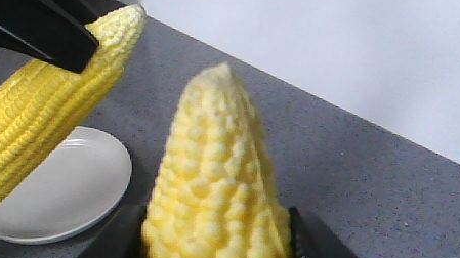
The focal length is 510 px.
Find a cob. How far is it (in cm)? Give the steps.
Position in the image: (31, 113)
Edge pixels: (8, 79), (66, 137)
Size in pixels = √((66 - 8)² + (137 - 79)²) = 82 px
Real size ≈ 4.8 cm
Depth = focal length · real size / size in pixels = 510 · 4.8 / 82 = 29.9 cm
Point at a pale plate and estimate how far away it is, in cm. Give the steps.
Position in the image: (74, 188)
Edge pixels: (14, 242), (121, 143)
Size in pixels = √((121 - 14)² + (242 - 143)²) = 146 px
Real size ≈ 19.4 cm
Depth = focal length · real size / size in pixels = 510 · 19.4 / 146 = 67.8 cm
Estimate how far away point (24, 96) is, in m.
0.297
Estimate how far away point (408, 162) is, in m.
0.723
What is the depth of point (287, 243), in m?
0.106
